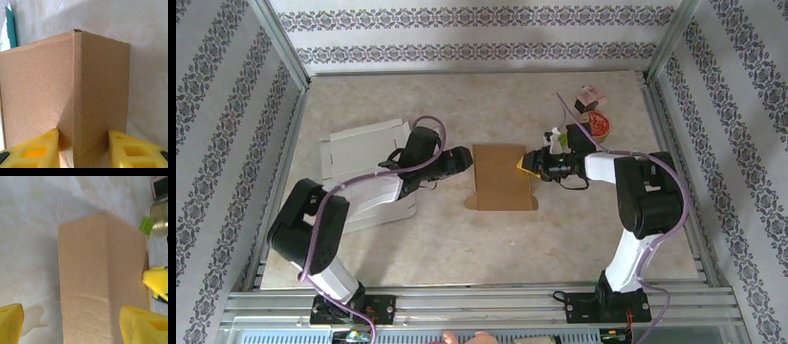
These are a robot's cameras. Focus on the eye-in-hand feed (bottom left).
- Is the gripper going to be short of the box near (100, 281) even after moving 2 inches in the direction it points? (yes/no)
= no
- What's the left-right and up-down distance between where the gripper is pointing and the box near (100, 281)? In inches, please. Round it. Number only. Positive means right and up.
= 1, 0
